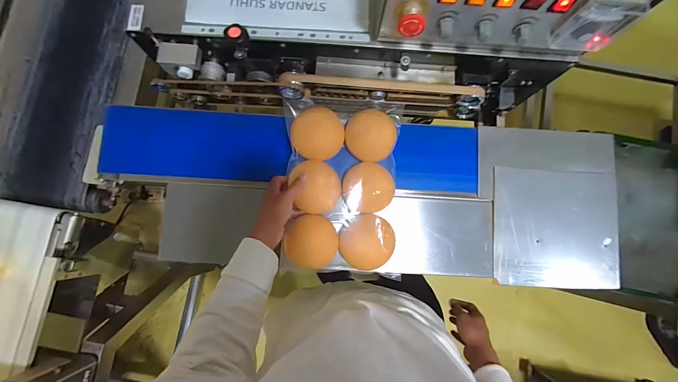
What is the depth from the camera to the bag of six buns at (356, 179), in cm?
55.3
